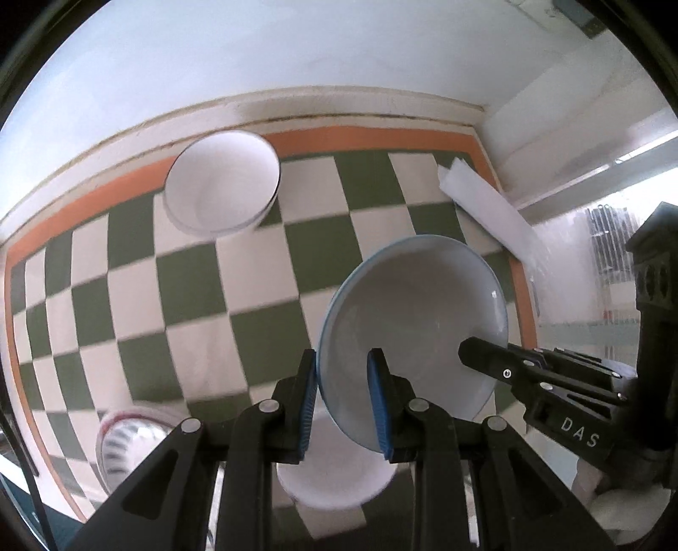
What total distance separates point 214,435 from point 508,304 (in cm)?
38.9

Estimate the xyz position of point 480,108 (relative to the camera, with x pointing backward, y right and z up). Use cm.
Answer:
(-32.2, 24.3, 31.2)

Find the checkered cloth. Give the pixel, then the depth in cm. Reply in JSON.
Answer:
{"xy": [204, 297], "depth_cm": 24.8}

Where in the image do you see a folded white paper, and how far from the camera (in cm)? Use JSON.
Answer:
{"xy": [483, 212], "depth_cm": 31.5}

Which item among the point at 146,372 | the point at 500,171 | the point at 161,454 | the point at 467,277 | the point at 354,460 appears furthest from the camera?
the point at 500,171

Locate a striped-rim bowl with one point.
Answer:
(127, 441)

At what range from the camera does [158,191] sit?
248 mm

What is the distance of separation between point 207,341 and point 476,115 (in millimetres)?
530

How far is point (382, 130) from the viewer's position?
12.60 inches

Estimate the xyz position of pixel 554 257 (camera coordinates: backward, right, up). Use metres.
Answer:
(-0.376, 0.416, 0.059)

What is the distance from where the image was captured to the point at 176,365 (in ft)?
0.759

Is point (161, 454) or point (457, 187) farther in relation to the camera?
point (457, 187)

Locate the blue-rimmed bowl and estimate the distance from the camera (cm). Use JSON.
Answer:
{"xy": [420, 314], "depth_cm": 15.1}

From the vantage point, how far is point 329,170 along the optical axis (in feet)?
0.968

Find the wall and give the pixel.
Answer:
(297, 55)

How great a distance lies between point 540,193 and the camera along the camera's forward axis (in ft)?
1.061

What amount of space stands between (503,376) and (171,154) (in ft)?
1.341

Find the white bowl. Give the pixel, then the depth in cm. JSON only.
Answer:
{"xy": [223, 189], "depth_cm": 24.1}

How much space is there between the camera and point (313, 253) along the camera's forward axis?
0.278 meters

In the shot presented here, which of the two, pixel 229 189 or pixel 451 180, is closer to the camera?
pixel 229 189

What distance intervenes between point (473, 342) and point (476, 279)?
0.039m

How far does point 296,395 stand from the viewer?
0.085 m

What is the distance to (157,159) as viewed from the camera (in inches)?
9.85
